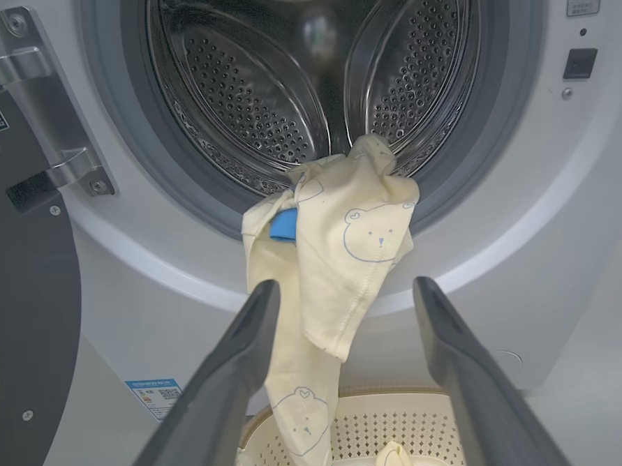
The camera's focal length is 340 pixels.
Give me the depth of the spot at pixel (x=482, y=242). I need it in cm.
28.3

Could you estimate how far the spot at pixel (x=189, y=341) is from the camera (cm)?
37.3

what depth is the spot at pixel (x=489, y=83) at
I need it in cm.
24.2

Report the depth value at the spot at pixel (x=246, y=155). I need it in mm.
324

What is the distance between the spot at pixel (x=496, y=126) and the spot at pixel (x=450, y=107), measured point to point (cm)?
5.1

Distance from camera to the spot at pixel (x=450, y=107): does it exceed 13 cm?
yes

